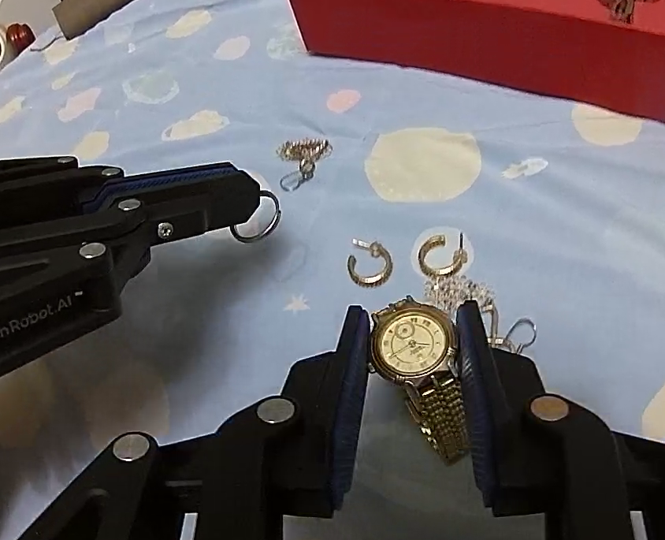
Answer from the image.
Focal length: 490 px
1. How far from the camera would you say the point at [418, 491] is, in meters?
0.140 meters
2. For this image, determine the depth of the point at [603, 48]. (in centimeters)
16.9 centimeters
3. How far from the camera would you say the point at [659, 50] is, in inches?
6.0 inches
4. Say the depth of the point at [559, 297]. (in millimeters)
158 millimeters
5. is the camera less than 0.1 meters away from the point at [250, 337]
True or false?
false
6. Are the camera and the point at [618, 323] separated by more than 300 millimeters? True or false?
false
